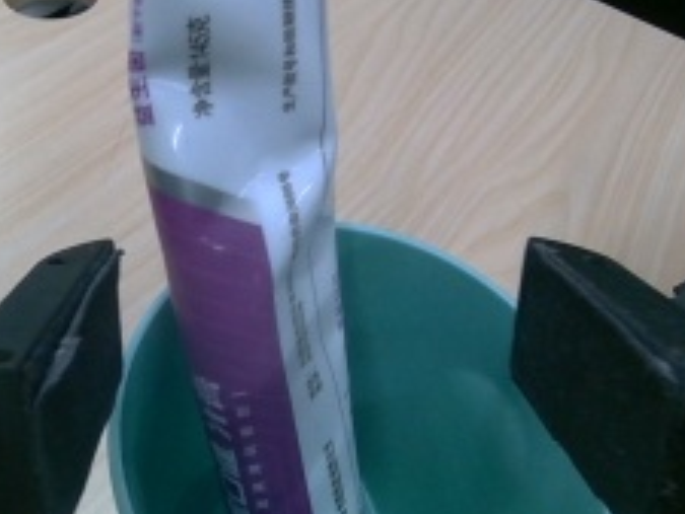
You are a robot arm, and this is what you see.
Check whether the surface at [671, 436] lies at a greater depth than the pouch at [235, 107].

no

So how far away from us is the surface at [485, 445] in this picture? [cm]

It's 15.6 cm away.

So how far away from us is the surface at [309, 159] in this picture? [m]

Estimated at 0.113 m.

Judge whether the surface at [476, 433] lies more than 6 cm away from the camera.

yes

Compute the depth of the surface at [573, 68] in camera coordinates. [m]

Estimated at 0.392 m.

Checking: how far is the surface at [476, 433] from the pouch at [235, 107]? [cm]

It's about 9.7 cm.

